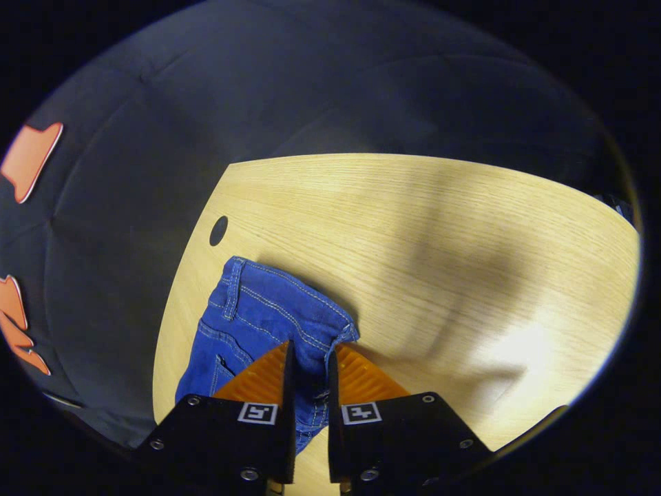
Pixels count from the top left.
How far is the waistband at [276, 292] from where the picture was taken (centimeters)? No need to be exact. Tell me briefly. Measured from the camera, the waistband at [276, 292] is 16 centimeters away.
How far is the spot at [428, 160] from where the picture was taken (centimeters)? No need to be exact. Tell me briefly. Measured from the camera, the spot at [428, 160] is 14 centimeters away.
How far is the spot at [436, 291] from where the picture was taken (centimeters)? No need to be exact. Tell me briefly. Measured from the camera, the spot at [436, 291] is 11 centimeters away.
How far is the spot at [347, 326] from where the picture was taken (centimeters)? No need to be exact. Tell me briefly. Measured from the camera, the spot at [347, 326] is 13 centimeters away.
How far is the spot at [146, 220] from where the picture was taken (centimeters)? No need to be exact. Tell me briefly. Measured from the camera, the spot at [146, 220] is 30 centimeters away.
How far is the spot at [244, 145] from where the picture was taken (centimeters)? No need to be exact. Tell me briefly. Measured from the camera, the spot at [244, 145] is 40 centimeters away.
